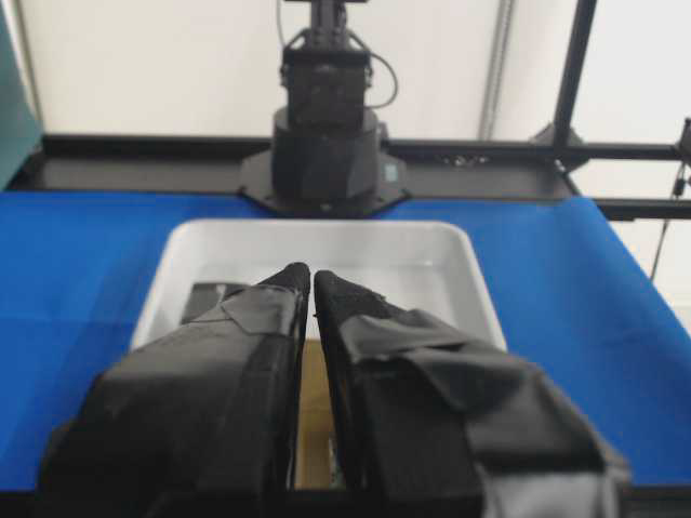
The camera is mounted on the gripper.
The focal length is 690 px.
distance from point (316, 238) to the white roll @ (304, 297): Not visible
